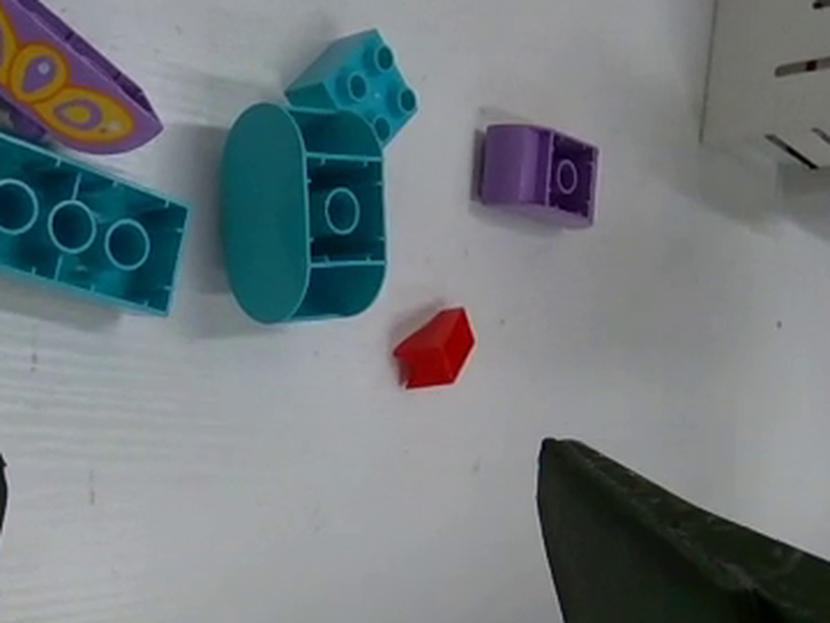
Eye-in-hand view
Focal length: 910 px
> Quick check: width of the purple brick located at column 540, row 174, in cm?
3.4 cm
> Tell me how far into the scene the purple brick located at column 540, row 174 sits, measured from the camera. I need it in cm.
34.8 cm
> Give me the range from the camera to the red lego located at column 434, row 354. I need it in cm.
32.3 cm
